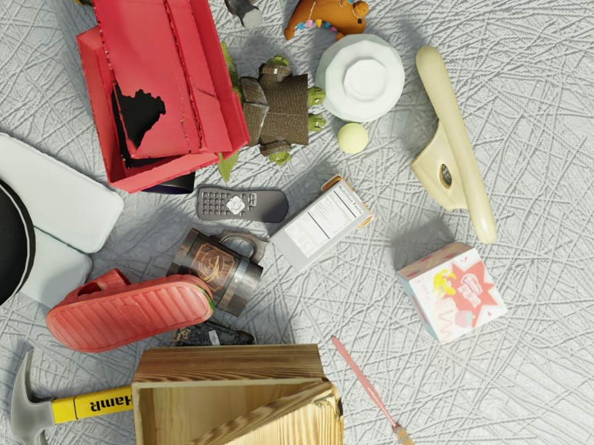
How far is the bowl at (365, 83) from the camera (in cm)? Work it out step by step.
Edge pixels: (313, 79), (405, 79)
Real size ≈ 11.6 cm
Size in the image = 405 - 313 = 92 px
Focal length ≈ 620 px
Depth = focal length × real size / size in the image = 620 × 11.6 / 92 = 78.2 cm
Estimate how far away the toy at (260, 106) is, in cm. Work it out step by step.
Edge pixels: (224, 42), (224, 181)
Real size ≈ 17.8 cm
Size in the image = 181 - 42 = 139 px
Depth = focal length × real size / size in the image = 620 × 17.8 / 139 = 79.4 cm
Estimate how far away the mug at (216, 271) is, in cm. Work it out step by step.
Edge pixels: (177, 251), (254, 291)
Real size ≈ 11.5 cm
Size in the image = √((254 - 177)² + (291 - 251)²) = 87 px
Depth = focal length × real size / size in the image = 620 × 11.5 / 87 = 82.0 cm
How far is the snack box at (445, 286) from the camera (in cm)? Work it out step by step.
Edge pixels: (432, 252), (473, 330)
Real size ≈ 11.3 cm
Size in the image = √((473 - 432)² + (330 - 252)²) = 88 px
Depth = focal length × real size / size in the image = 620 × 11.3 / 88 = 79.6 cm
